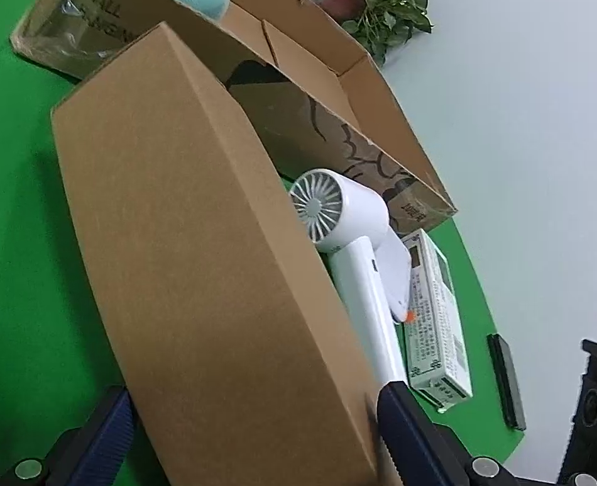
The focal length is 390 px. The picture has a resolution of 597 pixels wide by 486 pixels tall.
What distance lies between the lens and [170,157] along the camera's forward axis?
0.371 feet

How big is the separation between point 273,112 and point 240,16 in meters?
0.29

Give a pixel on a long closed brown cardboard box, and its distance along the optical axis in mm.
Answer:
[207,263], 105 mm

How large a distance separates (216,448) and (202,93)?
10.9 centimetres

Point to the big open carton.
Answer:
[319,56]

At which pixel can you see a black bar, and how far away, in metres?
(504, 384), 0.527 metres

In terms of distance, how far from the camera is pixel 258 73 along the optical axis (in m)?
0.23

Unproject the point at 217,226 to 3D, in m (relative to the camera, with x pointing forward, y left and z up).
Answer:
(0.107, 0.023, 0.005)

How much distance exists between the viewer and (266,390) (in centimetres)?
9.7

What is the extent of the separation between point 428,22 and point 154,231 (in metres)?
1.17

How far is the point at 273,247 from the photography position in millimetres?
106

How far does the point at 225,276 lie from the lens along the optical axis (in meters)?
0.10

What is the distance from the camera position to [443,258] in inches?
16.36

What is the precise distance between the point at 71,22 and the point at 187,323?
0.18m

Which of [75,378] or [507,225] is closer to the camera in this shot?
[75,378]

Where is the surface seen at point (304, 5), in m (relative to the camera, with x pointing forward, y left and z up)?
(0.495, -0.018, 0.352)

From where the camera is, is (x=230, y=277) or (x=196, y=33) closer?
(x=230, y=277)

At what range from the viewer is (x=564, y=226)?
664mm

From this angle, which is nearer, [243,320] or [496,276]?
[243,320]

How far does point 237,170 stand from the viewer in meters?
0.11
